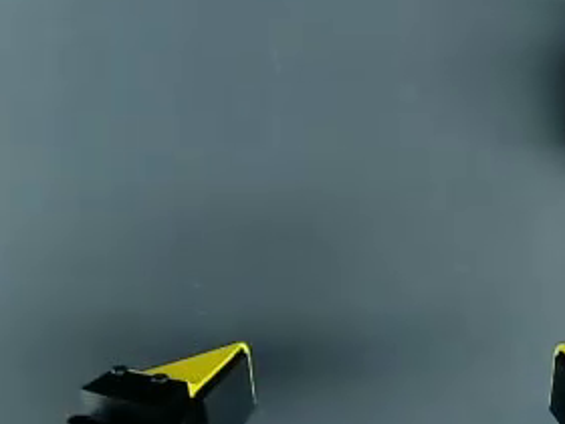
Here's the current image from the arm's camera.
If I'm looking through this camera, how far away is the spot at x=307, y=182? Answer: The camera is 22.6 cm from the spot at x=307, y=182.
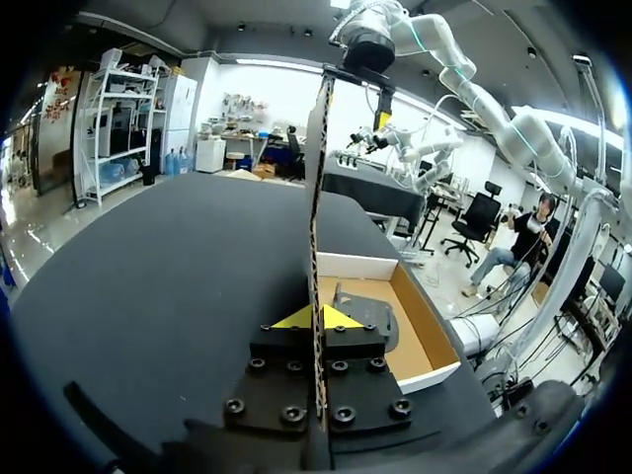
If I'm looking through this camera, how far away is the spot at x=455, y=330? Answer: The camera is 77.4 cm from the spot at x=455, y=330.
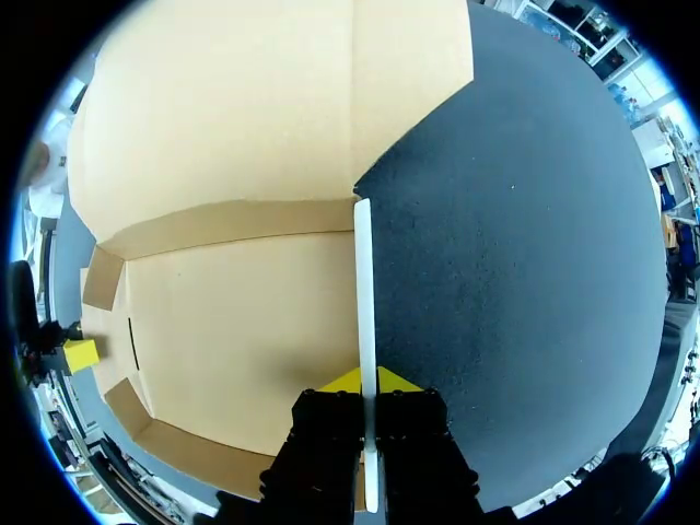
If I'm looking through this camera, how far away is the spot at x=330, y=393? Answer: The camera is 7.2 cm from the spot at x=330, y=393.
